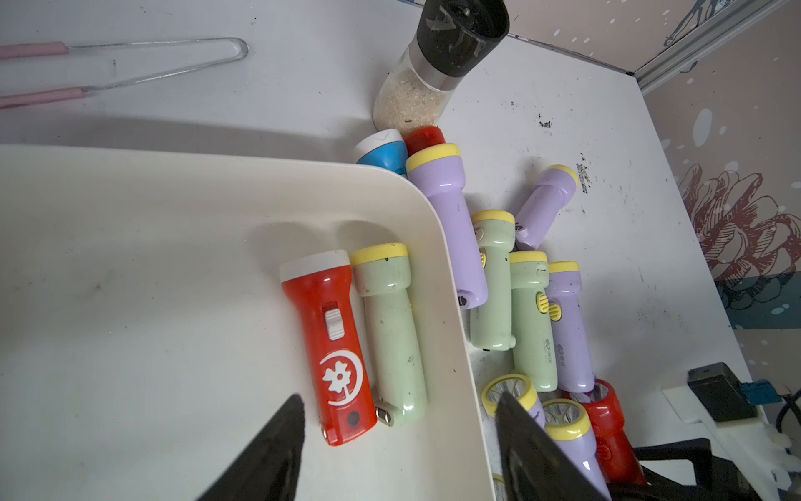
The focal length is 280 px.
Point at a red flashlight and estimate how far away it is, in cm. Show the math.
Pixel: (315, 277)
Endpoints: (311, 255), (358, 436)
Span in the image = √((358 − 311)² + (436 − 255)²) = 187 px
True span ≈ 11.4 cm
Depth = focal length × true span / span in the image = 280 × 11.4 / 187 = 17.1 cm
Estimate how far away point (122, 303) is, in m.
0.17
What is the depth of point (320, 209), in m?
0.22
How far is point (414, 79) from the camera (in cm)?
23.0
